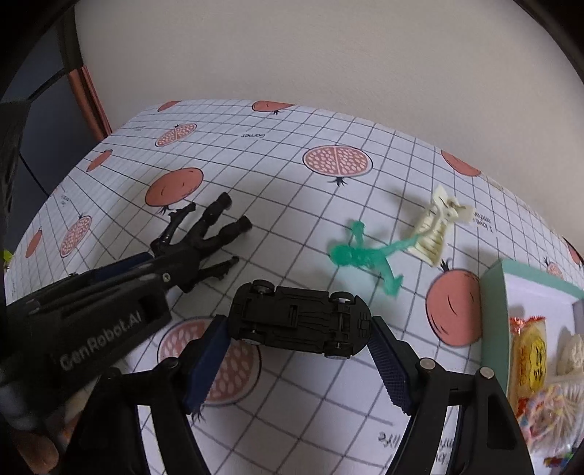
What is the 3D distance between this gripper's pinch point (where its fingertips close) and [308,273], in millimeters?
34

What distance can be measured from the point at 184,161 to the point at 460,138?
0.367 metres

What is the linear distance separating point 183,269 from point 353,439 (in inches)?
5.53

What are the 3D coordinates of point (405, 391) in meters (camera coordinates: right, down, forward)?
(0.039, 0.047, 0.063)

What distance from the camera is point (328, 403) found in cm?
10.7

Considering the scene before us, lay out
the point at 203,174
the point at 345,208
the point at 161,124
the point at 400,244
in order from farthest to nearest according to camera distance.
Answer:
1. the point at 161,124
2. the point at 203,174
3. the point at 345,208
4. the point at 400,244

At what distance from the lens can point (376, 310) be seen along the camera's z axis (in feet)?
0.441

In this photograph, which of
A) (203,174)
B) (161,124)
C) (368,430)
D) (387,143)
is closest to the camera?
(368,430)

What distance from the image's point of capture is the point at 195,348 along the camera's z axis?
8.2 centimetres

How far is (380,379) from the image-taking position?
11.2 cm

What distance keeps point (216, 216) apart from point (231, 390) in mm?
113

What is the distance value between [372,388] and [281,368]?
0.055m

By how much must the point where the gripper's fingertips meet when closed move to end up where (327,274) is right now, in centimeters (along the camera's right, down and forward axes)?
(2.0, -2.5, 2.0)

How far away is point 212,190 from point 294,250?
103mm

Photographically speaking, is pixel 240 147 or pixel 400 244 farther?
pixel 240 147

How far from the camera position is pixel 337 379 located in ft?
0.376

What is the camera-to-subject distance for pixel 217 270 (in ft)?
0.480

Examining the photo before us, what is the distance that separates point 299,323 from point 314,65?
14.21 inches

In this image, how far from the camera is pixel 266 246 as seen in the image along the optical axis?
161 millimetres

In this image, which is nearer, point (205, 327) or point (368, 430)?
point (368, 430)

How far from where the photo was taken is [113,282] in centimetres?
6.9

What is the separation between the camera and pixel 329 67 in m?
0.245

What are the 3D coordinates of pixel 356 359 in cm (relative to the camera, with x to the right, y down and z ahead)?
(3.6, 6.0, 12.0)

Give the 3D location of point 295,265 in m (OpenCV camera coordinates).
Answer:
(0.000, 0.006, 0.153)

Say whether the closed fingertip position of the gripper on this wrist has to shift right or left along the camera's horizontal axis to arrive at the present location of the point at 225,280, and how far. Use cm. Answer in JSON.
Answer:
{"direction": "left", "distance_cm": 4.9}

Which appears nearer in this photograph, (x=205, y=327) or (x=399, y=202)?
(x=205, y=327)

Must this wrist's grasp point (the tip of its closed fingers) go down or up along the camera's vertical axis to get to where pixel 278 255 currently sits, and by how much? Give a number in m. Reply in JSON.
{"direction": "up", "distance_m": 0.038}
